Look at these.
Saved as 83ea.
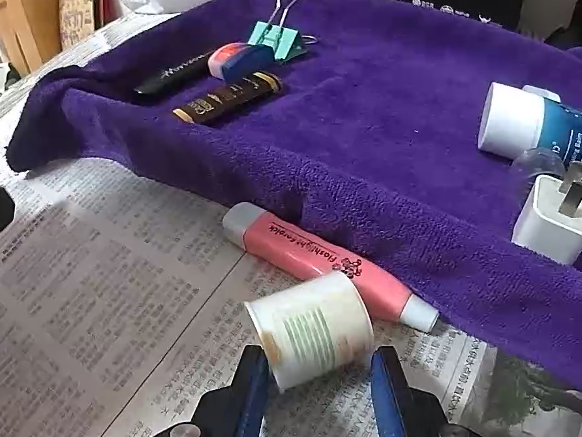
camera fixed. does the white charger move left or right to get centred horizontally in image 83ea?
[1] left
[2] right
[1] left
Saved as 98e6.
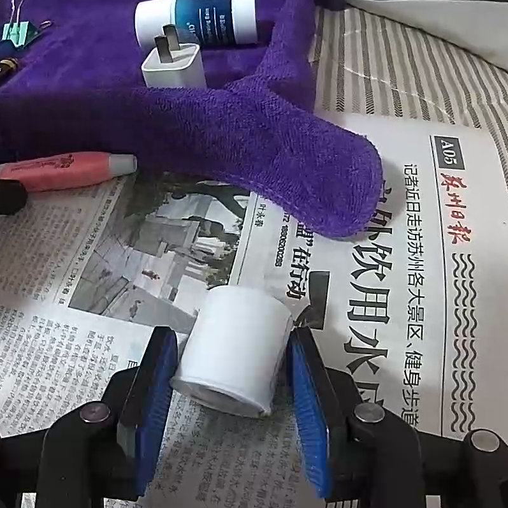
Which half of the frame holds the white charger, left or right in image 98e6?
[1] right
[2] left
[2] left
